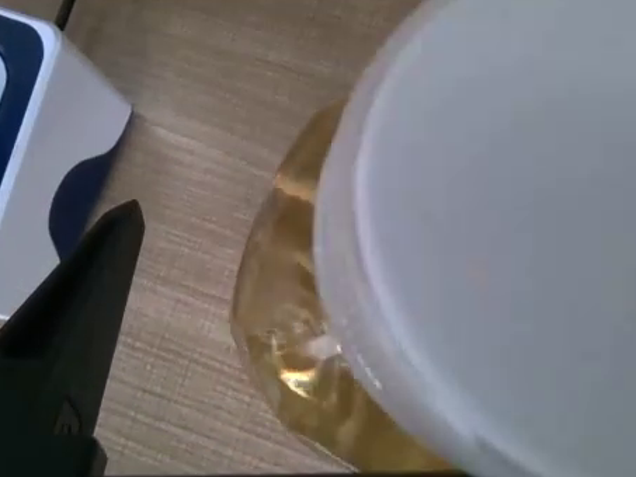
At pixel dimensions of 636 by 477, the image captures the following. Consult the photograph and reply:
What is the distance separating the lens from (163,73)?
212 mm

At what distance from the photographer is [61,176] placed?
0.16 meters

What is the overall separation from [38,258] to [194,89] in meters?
0.10

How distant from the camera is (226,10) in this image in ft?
0.72

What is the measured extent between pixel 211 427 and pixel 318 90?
15.3cm

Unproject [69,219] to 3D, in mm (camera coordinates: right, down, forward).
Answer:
(-94, -7, 169)

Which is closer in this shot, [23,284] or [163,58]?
[23,284]

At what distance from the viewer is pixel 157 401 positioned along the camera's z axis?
0.603ft

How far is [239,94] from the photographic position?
211mm

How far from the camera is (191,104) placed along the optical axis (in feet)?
0.69

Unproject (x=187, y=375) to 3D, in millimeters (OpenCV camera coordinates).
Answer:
(-54, 56, 186)

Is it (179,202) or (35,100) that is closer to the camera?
(35,100)

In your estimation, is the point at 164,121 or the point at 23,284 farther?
the point at 164,121

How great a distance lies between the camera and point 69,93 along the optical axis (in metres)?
0.15

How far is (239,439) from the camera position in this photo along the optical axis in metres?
0.18

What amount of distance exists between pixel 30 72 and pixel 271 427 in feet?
0.51

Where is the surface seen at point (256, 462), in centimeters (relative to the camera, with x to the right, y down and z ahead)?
(-2.4, 8.9, 18.0)

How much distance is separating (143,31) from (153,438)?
0.608ft

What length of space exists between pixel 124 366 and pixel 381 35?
188 millimetres

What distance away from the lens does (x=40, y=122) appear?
0.460 feet

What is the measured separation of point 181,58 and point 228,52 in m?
0.02
